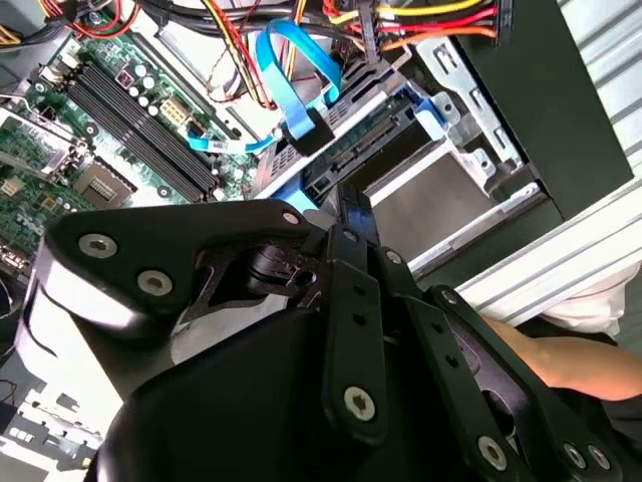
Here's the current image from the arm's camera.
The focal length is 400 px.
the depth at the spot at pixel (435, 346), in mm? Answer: 88
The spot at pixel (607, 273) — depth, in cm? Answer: 44.0
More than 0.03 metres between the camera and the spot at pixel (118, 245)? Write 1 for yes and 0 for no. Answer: 1
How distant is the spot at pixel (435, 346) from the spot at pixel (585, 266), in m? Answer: 0.437
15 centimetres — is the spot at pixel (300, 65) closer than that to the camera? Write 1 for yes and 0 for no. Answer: 0
